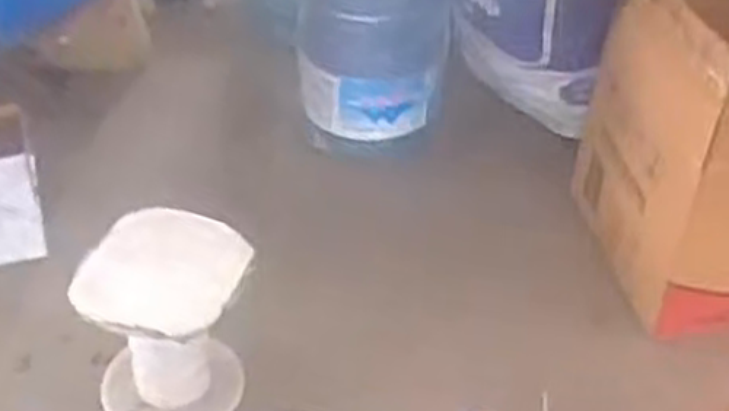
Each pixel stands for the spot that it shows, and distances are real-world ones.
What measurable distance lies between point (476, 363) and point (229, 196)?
1.849ft

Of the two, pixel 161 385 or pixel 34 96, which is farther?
pixel 34 96

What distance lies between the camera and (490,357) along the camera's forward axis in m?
2.121

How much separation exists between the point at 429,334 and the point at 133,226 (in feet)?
2.633

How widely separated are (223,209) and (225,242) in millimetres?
520

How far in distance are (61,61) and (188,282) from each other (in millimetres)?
608

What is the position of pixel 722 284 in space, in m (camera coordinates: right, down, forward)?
(0.538, 0.120, 1.668)

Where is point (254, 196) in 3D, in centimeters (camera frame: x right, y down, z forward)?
(-19.4, -1.7, 198.4)

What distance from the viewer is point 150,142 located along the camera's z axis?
194.5 cm

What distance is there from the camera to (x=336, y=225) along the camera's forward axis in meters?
1.997

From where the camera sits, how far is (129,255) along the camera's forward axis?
141.1 cm

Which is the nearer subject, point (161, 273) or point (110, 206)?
point (161, 273)

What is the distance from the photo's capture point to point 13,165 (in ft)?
5.446

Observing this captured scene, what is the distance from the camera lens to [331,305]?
2.029 meters

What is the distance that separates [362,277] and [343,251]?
60mm

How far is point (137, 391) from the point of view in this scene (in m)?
1.573

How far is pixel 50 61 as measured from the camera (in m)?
1.824

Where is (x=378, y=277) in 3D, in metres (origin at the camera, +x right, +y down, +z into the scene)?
(0.025, 0.131, 2.038)

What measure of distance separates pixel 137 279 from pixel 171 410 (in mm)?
270

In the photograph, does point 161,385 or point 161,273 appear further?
point 161,385

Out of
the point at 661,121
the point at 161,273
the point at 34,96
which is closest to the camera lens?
the point at 161,273

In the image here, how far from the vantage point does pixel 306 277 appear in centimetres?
201.6

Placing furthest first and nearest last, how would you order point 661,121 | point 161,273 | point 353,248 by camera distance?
point 353,248 > point 661,121 > point 161,273
